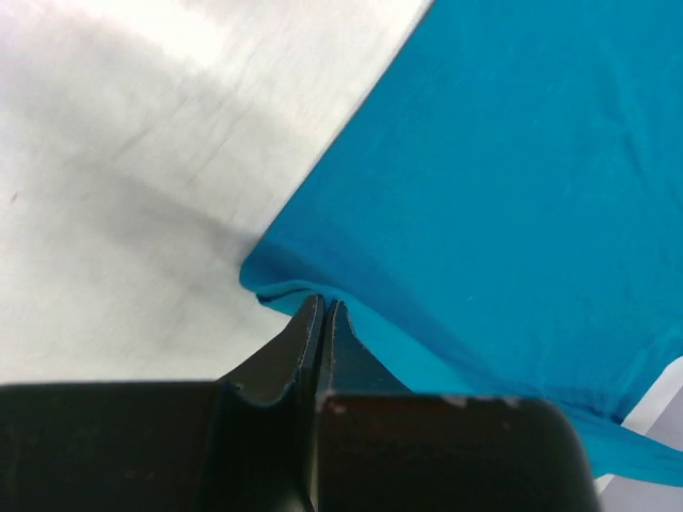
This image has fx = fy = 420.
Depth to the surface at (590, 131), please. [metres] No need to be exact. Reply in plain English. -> Its depth is about 0.30m.
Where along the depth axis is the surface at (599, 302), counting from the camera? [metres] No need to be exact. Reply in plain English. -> Roughly 0.41m from the viewpoint.
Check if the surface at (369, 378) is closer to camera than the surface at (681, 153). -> Yes
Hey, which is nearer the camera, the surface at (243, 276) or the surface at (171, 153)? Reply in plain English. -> That's the surface at (171, 153).
